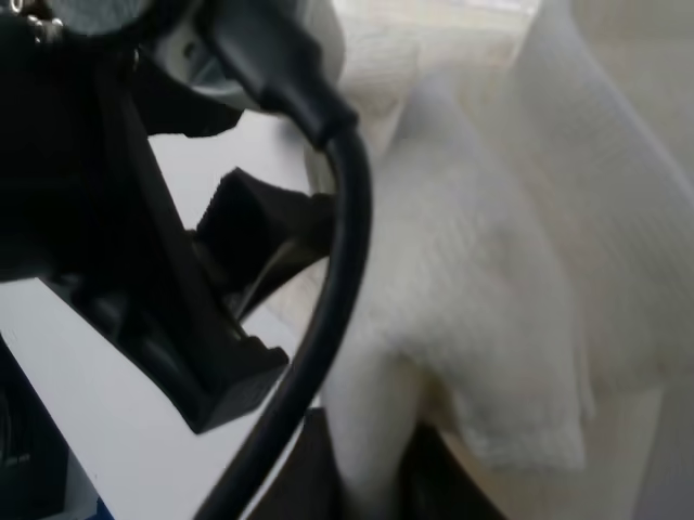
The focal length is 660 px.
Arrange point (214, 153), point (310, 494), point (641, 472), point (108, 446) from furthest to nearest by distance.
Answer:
1. point (108, 446)
2. point (214, 153)
3. point (641, 472)
4. point (310, 494)

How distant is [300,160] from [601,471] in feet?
0.46

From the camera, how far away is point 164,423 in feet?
1.10

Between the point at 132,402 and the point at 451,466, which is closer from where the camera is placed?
the point at 451,466

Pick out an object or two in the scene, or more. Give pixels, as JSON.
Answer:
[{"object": "terry cloth", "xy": [477, 282]}]

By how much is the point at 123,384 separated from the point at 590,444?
0.918ft

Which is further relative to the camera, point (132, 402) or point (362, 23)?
point (132, 402)

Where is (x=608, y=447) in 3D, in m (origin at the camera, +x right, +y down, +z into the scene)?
(0.060, 0.043, 0.155)

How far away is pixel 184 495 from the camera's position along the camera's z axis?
0.33 meters

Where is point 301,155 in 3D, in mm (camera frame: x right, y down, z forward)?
(-17, -38, 236)

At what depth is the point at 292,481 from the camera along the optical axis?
90 millimetres

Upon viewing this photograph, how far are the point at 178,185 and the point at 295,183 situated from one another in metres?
0.08

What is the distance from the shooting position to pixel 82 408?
413 millimetres

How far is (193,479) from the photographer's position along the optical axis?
1.050ft

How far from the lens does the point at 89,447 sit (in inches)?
16.27

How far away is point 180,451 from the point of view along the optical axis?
32.7 cm

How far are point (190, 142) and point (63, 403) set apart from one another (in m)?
0.24

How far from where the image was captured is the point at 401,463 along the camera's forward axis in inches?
3.74
